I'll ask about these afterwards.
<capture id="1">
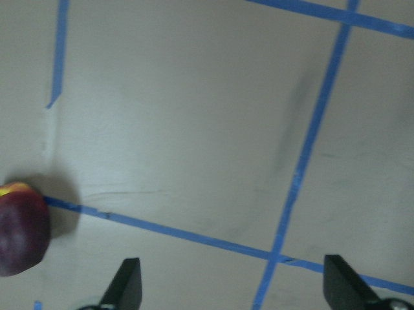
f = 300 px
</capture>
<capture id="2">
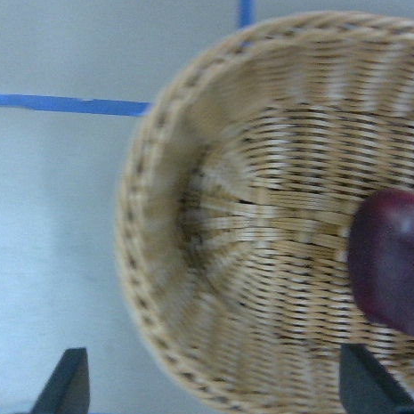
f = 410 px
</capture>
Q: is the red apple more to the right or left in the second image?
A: right
